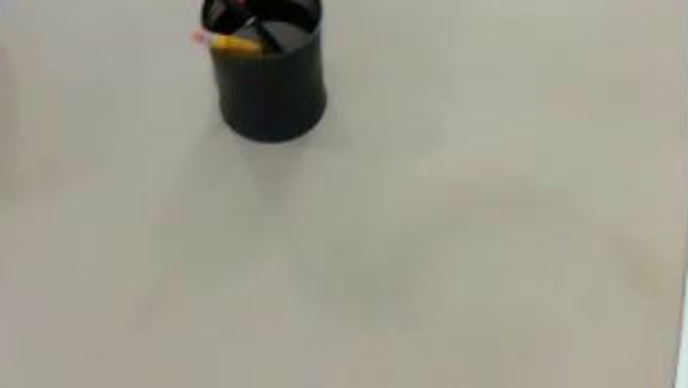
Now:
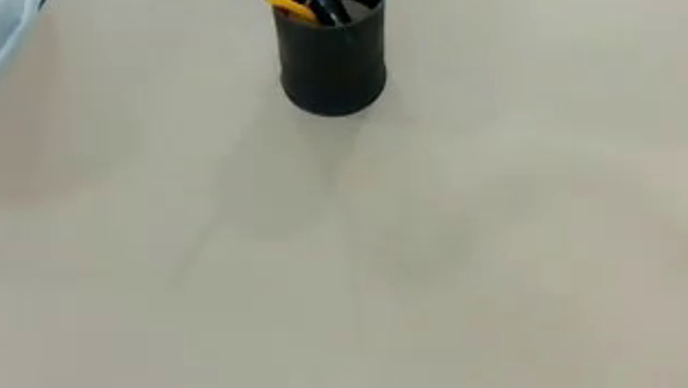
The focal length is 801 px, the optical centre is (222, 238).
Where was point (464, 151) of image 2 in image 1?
[408, 173]
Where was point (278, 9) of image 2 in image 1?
[213, 47]
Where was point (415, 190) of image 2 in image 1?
[360, 216]
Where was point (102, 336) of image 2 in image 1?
[50, 380]
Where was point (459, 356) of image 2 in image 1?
[411, 385]
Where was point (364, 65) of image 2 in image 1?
[304, 90]
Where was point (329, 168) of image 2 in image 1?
[272, 197]
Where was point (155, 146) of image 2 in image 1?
[94, 182]
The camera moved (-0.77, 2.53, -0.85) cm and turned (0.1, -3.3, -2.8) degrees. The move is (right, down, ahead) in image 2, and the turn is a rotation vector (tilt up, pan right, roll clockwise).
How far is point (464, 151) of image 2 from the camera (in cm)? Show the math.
Same point in image 1: (408, 173)
Lens distortion: too large to triangulate
Estimated depth ≈ 56.1 cm
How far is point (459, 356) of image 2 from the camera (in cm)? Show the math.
Same point in image 1: (411, 385)
Lens distortion: too large to triangulate
Estimated depth ≈ 49.4 cm
